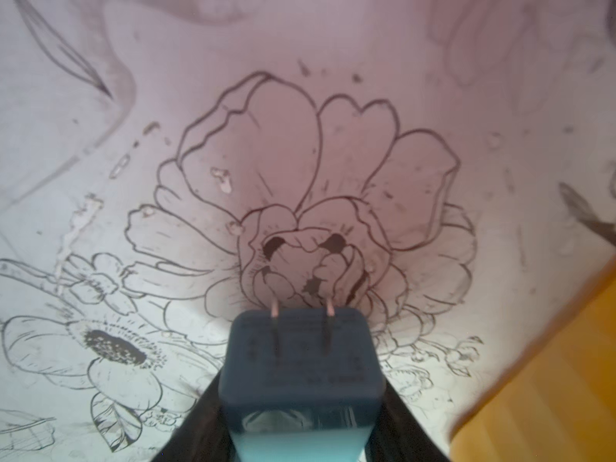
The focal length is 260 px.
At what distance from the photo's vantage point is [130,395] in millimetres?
115

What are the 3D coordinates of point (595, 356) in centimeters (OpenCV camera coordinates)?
(9.2, 3.7, 8.4)

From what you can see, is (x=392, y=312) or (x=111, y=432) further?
(x=111, y=432)

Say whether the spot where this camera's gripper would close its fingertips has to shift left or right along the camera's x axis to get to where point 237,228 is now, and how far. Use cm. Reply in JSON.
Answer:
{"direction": "left", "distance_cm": 2.0}

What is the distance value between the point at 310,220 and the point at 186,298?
5.1 centimetres

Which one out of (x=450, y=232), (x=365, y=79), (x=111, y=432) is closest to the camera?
(x=365, y=79)

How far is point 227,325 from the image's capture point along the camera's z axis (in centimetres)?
9.6

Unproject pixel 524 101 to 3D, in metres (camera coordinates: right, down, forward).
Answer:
(0.053, -0.030, 0.063)

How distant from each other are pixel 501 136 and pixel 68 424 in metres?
0.206

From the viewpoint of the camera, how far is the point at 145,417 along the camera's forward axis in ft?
0.405

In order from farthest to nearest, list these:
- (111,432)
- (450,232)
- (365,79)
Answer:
(111,432)
(450,232)
(365,79)

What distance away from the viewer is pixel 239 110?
0.062 meters

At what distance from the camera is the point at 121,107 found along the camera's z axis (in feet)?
0.197

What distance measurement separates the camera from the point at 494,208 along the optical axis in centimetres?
7.7

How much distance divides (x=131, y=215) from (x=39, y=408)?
116 millimetres

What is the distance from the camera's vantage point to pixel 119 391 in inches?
4.45

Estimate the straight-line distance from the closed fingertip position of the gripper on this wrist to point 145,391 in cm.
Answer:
7.4

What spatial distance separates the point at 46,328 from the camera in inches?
3.66

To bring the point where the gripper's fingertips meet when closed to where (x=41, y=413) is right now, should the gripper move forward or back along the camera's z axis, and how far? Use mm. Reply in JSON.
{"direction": "forward", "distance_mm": 23}

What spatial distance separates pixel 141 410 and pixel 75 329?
0.052 metres

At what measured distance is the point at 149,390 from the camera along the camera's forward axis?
11.3 centimetres

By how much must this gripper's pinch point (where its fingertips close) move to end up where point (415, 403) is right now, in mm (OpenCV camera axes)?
(53, 28, 29)

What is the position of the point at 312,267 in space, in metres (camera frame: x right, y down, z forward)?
(0.001, 0.011, 0.085)

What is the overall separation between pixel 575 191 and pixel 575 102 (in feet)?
0.081

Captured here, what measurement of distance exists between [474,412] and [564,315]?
65 millimetres

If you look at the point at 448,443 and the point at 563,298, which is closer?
the point at 563,298

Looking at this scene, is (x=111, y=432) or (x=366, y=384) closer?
(x=366, y=384)
